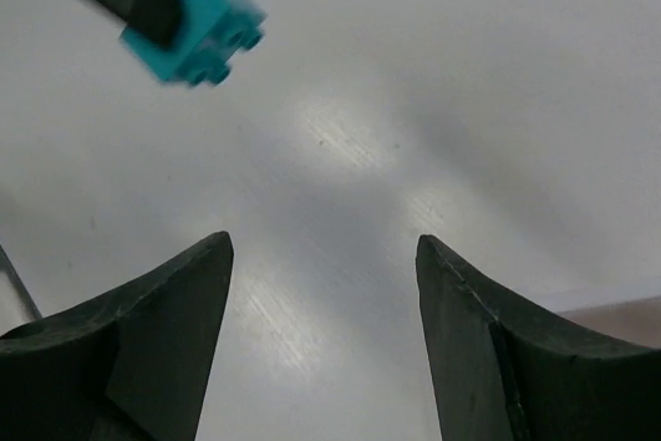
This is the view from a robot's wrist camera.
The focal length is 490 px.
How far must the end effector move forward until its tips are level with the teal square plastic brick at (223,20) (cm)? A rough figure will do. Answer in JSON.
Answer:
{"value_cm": 4}
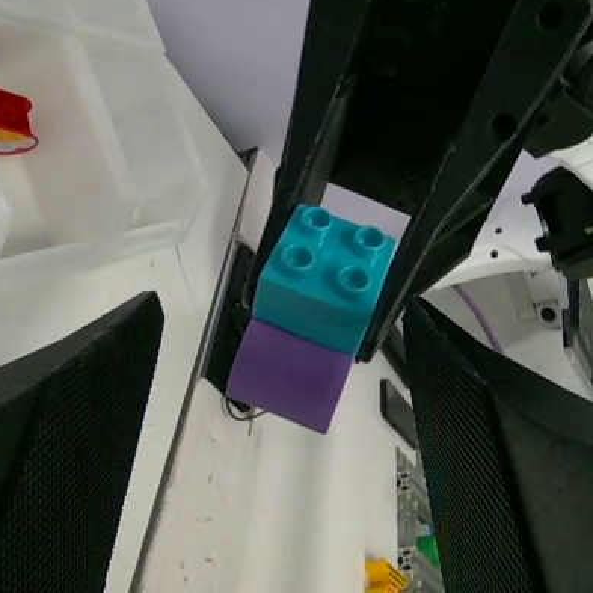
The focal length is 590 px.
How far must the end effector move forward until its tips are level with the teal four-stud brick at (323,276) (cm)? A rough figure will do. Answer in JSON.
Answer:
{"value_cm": 1}
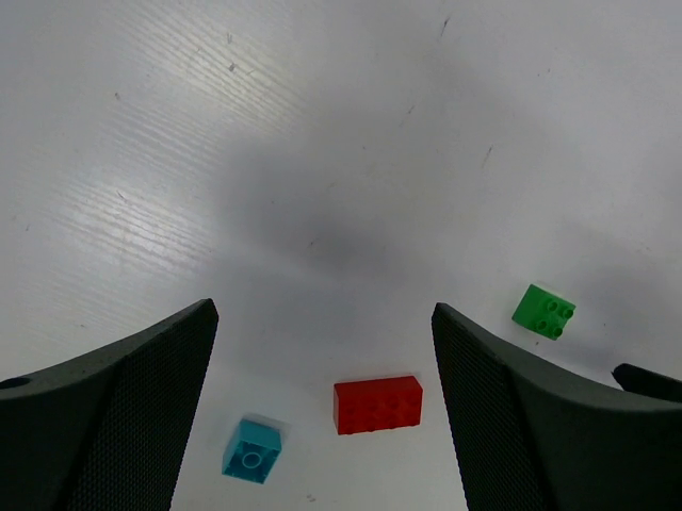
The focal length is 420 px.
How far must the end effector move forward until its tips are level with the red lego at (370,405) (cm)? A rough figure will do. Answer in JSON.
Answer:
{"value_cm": 3}
